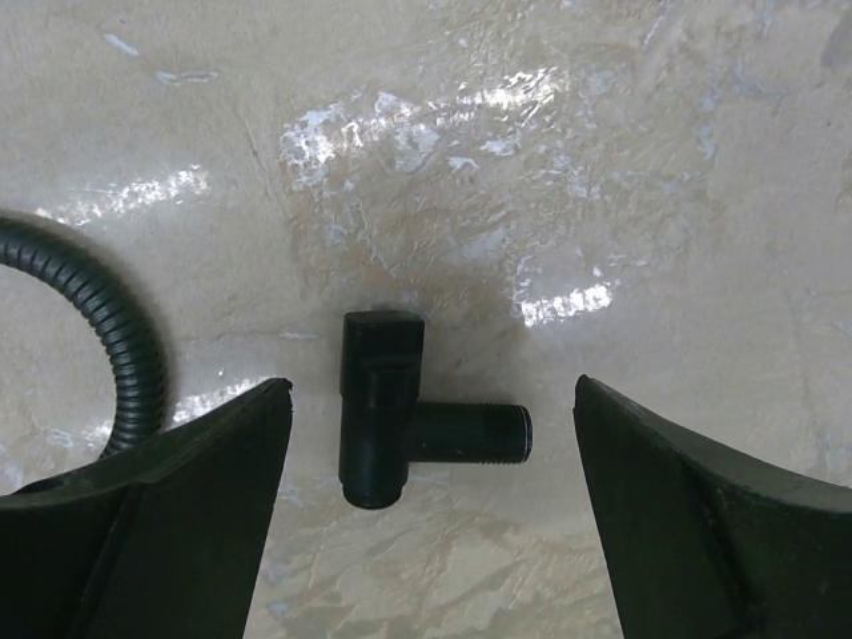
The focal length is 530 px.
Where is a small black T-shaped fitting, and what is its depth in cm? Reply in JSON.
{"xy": [389, 431], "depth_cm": 16.5}
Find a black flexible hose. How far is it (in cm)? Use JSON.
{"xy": [31, 249], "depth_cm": 15.2}
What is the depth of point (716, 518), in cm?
7.2
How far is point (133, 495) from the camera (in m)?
0.07
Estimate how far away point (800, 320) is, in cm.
19.1
